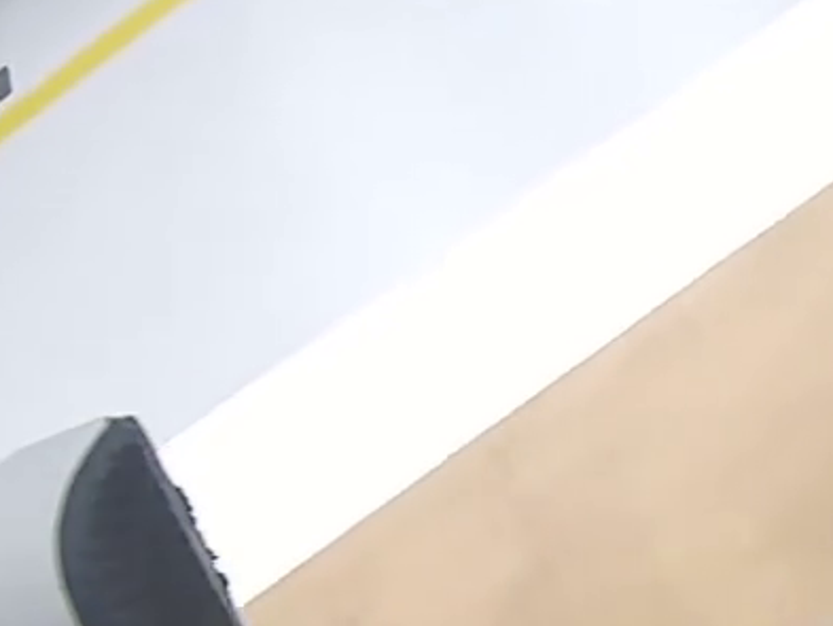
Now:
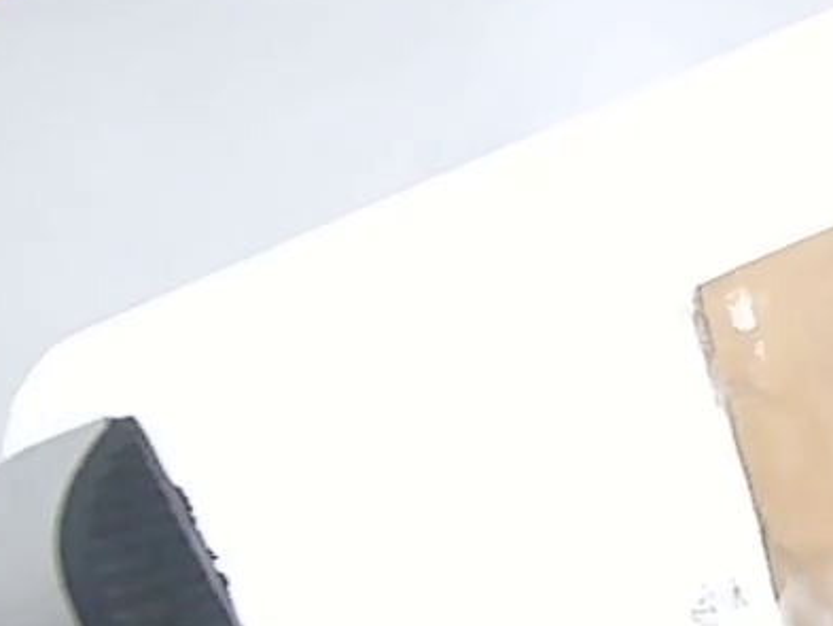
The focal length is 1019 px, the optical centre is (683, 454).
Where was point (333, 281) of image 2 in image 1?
out of view
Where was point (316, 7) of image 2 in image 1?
[57, 304]
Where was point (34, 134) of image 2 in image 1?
out of view
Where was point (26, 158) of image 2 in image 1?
out of view
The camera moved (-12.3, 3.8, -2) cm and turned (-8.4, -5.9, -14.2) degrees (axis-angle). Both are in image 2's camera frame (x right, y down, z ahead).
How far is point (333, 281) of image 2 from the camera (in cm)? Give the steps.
Same point in image 1: out of view, so can't triangulate
Depth ≈ 55.0 cm
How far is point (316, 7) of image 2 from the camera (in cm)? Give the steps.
Same point in image 1: (57, 304)
Lens distortion: too large to triangulate
Depth ≈ 167.8 cm
